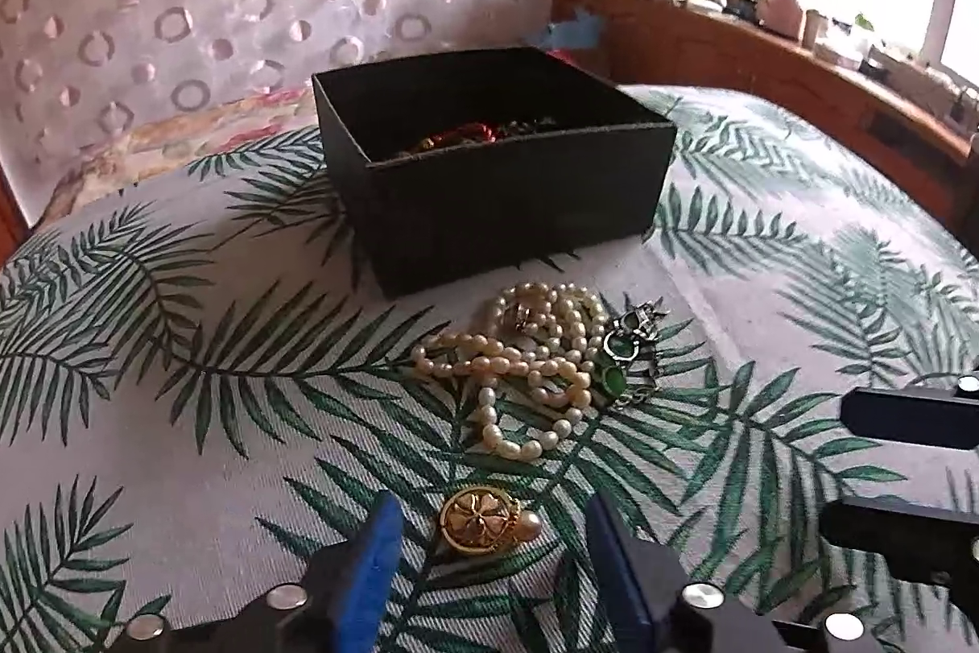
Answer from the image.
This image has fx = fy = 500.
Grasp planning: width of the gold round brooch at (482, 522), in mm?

23 mm

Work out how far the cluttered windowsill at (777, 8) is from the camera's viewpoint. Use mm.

1068 mm

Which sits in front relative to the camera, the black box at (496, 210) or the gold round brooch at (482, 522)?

the gold round brooch

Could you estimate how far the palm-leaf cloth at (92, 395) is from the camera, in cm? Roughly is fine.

15 cm

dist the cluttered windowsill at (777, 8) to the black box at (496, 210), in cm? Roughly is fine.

172 cm

